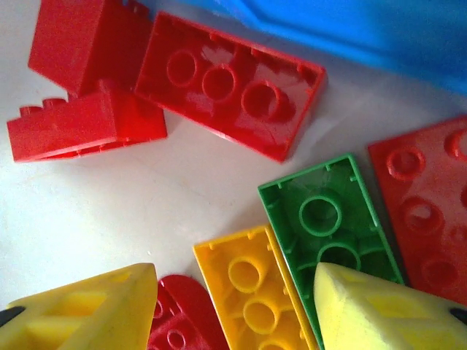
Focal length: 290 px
Input: how much do we translate the arm in the plane at right angles to the fingers to target the yellow brick at pixel (248, 292)
Measure in inches.
Output: right: 0.2 in and down: 0.4 in
Input: How far sideways, vertically and forward or back is the green brick at pixel (328, 219) from the tool tip? Measure in inches.
Output: right: 1.2 in, up: 0.7 in and forward: 0.3 in
